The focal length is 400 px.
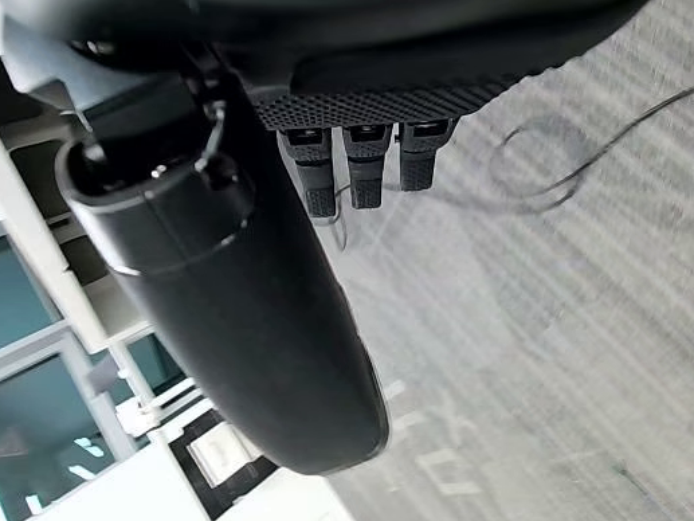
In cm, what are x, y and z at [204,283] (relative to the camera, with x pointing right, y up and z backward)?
(-2.1, -0.3, -5.9)

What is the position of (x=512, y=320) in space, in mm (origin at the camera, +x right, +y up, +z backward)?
(373, -136, -937)

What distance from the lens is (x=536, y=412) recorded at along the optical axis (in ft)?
3.242

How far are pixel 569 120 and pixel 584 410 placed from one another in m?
0.594

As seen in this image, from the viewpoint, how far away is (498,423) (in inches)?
43.76

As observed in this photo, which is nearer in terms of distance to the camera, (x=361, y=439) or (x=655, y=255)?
(x=361, y=439)

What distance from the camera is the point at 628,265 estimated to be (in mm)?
706

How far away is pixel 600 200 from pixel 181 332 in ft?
2.584

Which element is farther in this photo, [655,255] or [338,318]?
[655,255]

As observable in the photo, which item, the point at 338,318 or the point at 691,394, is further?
the point at 691,394

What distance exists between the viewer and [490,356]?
103.4 cm

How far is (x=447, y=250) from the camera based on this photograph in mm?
1007

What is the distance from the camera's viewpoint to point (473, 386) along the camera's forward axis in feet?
3.730

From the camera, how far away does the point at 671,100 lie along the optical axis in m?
0.583

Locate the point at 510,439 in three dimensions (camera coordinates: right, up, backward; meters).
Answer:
(0.438, -0.481, -1.102)

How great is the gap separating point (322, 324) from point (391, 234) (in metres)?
1.087

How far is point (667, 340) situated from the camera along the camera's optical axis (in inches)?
27.63

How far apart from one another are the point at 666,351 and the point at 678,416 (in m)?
0.129

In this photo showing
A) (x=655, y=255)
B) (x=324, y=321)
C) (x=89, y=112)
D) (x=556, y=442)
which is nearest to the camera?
(x=89, y=112)

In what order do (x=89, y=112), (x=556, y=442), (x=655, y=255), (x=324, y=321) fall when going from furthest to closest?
(x=556, y=442) → (x=655, y=255) → (x=324, y=321) → (x=89, y=112)

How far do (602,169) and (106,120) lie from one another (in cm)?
78.2

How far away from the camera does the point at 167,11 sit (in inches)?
1.71

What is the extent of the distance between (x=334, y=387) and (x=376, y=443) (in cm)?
2.3
